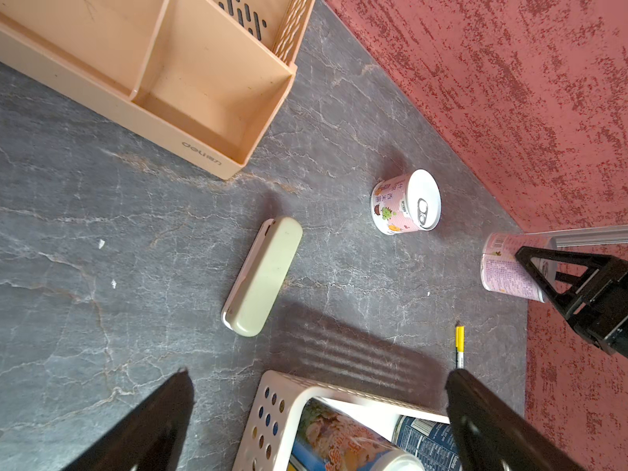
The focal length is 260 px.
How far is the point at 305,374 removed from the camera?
28.9 centimetres

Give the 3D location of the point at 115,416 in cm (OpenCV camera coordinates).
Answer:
(-14.4, 12.3, 19.5)

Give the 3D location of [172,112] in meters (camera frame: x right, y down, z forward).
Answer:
(-0.120, -0.099, 0.227)

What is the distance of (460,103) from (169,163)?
19.06 inches

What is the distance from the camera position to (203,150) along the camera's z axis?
8.25 inches

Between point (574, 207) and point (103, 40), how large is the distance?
2.942 feet

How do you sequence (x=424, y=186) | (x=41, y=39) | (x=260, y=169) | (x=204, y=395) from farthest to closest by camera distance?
1. (x=424, y=186)
2. (x=260, y=169)
3. (x=204, y=395)
4. (x=41, y=39)

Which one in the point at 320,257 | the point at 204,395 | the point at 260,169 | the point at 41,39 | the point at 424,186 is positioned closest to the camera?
the point at 41,39

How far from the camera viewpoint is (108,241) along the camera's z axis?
0.201m

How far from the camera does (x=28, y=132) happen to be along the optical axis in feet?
0.597

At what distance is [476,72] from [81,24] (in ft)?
1.597

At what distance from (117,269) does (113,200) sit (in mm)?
50

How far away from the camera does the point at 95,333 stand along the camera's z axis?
7.59 inches

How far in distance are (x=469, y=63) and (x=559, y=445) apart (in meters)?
0.804

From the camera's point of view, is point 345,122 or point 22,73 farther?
point 345,122

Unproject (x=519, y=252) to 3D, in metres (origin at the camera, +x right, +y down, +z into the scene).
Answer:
(0.240, 0.018, 0.303)

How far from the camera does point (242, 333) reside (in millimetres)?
219

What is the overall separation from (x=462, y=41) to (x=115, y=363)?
1.763 ft

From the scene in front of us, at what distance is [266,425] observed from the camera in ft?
0.715

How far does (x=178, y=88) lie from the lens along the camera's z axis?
230mm

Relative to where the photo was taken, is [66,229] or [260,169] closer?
[66,229]

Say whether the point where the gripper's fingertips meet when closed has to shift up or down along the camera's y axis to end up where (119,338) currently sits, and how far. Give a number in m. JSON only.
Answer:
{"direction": "down", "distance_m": 0.022}

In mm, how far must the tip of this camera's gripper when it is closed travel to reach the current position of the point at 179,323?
173

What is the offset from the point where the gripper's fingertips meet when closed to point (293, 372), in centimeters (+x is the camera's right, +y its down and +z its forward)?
(-2.4, 8.5, 18.5)

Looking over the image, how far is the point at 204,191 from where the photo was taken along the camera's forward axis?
244 mm

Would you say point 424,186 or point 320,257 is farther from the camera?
point 424,186

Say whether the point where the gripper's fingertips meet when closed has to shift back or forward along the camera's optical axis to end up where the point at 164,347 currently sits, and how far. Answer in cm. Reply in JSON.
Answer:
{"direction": "forward", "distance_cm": 12.0}
